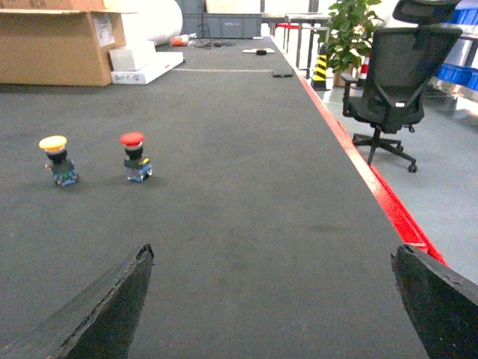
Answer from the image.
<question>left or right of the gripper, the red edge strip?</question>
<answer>Right.</answer>
